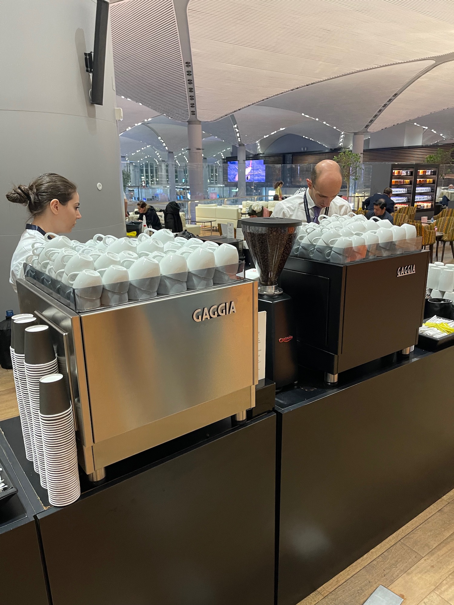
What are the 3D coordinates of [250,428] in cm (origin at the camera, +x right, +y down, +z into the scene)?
(7, 36, 124)

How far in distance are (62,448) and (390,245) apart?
3.94ft

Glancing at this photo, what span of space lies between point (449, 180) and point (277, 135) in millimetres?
11303

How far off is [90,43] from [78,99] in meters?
0.61

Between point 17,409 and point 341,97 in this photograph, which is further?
point 341,97

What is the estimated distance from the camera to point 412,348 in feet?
5.83

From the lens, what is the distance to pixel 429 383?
183 centimetres

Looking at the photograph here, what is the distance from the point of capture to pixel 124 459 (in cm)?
109

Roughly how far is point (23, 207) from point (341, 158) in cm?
1298

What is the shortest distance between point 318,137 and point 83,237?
23037 mm

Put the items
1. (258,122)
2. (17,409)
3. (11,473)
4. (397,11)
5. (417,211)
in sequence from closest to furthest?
(11,473) → (17,409) → (397,11) → (417,211) → (258,122)

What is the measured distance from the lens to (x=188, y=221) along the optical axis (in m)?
15.2

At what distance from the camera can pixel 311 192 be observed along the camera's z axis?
9.32 feet

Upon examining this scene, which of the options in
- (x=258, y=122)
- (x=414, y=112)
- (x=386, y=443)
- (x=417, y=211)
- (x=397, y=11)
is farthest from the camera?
(x=258, y=122)

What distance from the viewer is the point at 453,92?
1622cm

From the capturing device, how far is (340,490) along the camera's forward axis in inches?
63.7

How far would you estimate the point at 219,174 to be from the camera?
34125 millimetres

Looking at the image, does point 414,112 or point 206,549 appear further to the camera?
point 414,112

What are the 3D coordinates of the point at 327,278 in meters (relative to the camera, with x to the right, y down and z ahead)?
(0.32, -0.08, 1.38)

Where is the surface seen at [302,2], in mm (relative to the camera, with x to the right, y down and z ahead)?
(1482, -5906, 8523)

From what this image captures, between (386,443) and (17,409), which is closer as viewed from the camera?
(386,443)

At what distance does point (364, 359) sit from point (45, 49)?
4017 millimetres

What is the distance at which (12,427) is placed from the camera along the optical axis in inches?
52.6
